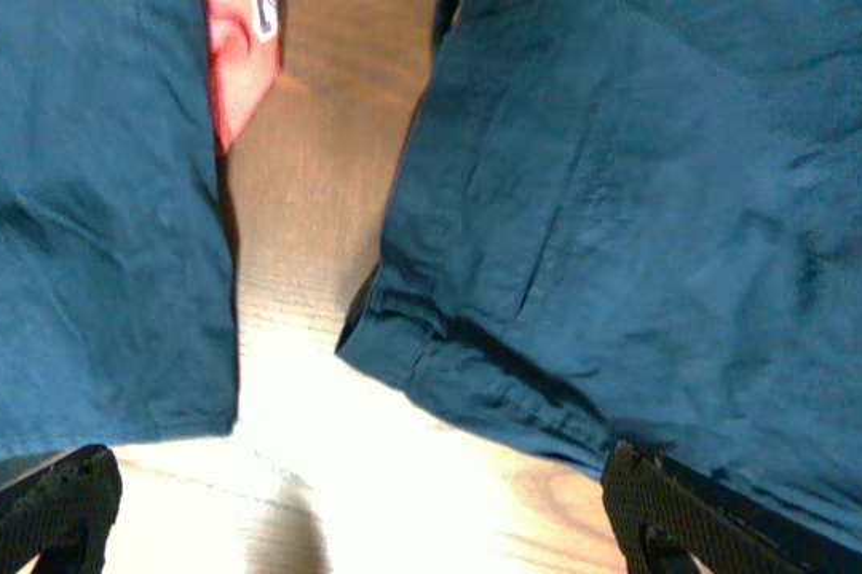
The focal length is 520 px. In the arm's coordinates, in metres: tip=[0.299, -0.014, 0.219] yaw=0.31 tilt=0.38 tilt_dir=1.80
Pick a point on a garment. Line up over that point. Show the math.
Garment: pixel (616, 297)
Spot straight below the gripper: (349, 313)
Error right in the picture ≈ 0.166 m
Error up in the picture ≈ 0.012 m
Picture right, in the arm's axes = (cos(yaw), sin(yaw)) = (cos(0.31), sin(0.31)) = (0.952, 0.305)
Picture up, in the arm's axes = (-sin(yaw), cos(yaw)) = (-0.305, 0.952)
Move = error right × picture right + error up × picture up = 0.166 × (0.952, 0.305) + 0.012 × (-0.305, 0.952) = (0.154, 0.062) m
Goal = tip + move = (0.299, -0.014) + (0.154, 0.062) = (0.453, 0.048) m
Distance to move = √(0.154² + 0.062²) = 0.166 m
Lined up before the move (within 0.02 m)? 0.166 ≥ 0.02, so no
